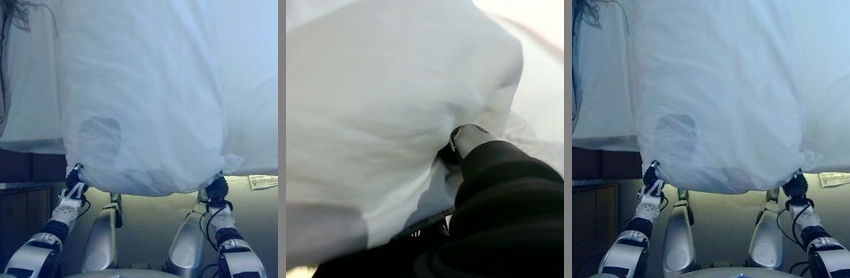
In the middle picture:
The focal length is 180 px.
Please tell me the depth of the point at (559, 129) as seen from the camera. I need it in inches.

The point at (559, 129) sits about 10.8 in away.

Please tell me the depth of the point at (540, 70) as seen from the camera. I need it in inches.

The point at (540, 70) sits about 10.1 in away.

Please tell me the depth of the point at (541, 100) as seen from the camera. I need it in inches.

The point at (541, 100) sits about 10.5 in away.

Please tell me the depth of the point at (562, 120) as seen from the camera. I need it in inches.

The point at (562, 120) sits about 11.0 in away.

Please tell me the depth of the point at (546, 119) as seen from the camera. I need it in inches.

The point at (546, 119) sits about 10.7 in away.

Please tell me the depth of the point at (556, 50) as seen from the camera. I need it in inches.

The point at (556, 50) sits about 11.6 in away.

